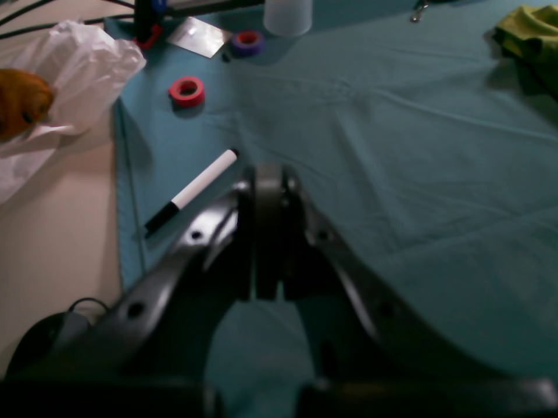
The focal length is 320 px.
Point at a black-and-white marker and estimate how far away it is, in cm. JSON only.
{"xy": [191, 190], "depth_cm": 36.9}
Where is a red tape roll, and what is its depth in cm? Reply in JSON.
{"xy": [186, 90], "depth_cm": 46.1}
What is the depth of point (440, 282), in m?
0.321
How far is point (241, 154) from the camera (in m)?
0.408
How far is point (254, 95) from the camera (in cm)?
46.1
